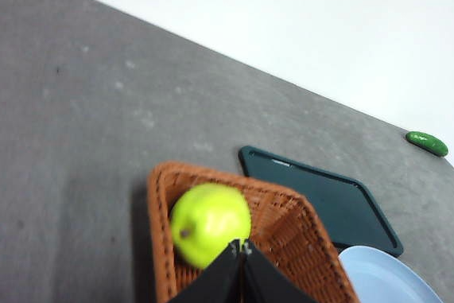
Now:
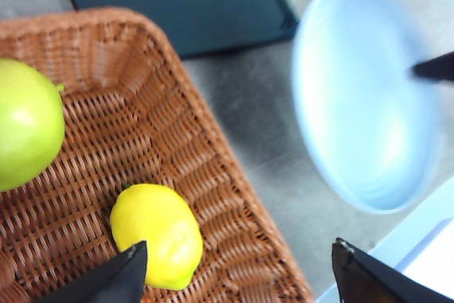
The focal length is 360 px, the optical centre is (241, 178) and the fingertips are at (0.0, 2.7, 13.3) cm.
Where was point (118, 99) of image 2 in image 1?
[268, 247]
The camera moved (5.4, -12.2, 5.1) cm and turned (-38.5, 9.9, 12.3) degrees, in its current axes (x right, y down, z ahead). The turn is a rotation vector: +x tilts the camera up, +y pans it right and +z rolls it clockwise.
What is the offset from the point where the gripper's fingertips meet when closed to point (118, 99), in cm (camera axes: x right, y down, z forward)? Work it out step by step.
In image 1: (268, 247)
Lens distortion: small
With the camera's turn undone = (268, 247) rotated by (38.5, -9.9, -12.3) degrees = (190, -10)
Shift in y = -10 - 99 = -109 px
Pixels from centre = -10 - 178 = -188 px
Depth = (focal length * move down - pixels from centre * move ahead) / shift = (360 * (-12.2) - (-188) * 5.1) / (-109) = (-4392 - (-958.8)) / (-109) = -3433.2 / (-109) = 31.5 cm
Right of the camera = (x - centre x) * depth / focal length = (118 - 241) * 31.5 / 360 = -10.8 cm
Down from the camera = (y - centre y) * depth / focal length = (99 - 178) * 31.5 / 360 = -6.9 cm
Offset = (right, down, depth) - fingertips = (-10.8, -6.9, 31.5) - (0.0, 2.7, 13.3) = (-10.8, -9.6, 18.2) cm
If I closed now, would that point be between the fingertips? no
